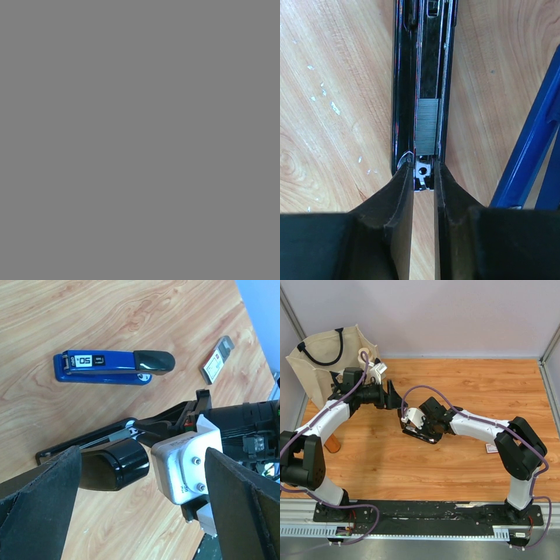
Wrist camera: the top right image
**Question:** How wide is the staple strip at pixel 428,127, so I know how far to open the claw, in millimetres? No need to be exact. Reply in plain English.
**Answer:** The real width of the staple strip at pixel 428,127 is roughly 12 millimetres.

**Question:** What would a ruler say the staple strip at pixel 428,127 is, lengthwise, in millimetres? No need to be exact. Reply in plain English.
**Answer:** Physically, the staple strip at pixel 428,127 is about 33 millimetres in length.

